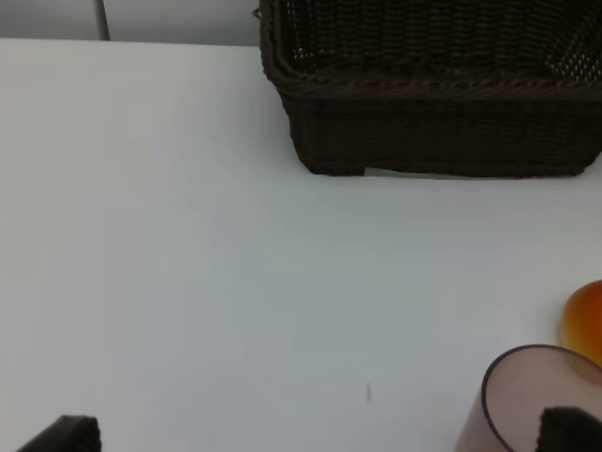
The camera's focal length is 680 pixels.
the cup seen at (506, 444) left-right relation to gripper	Right
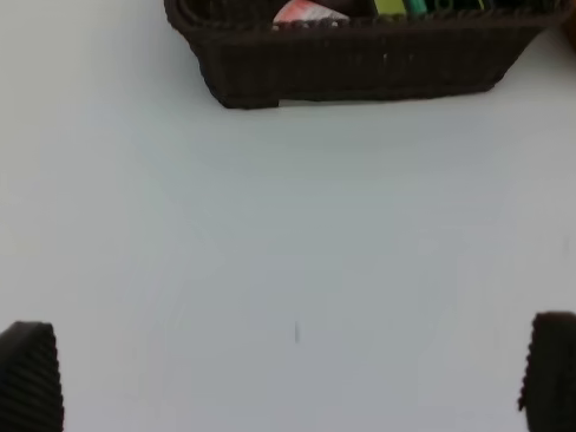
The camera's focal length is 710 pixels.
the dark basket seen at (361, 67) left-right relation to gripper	Right
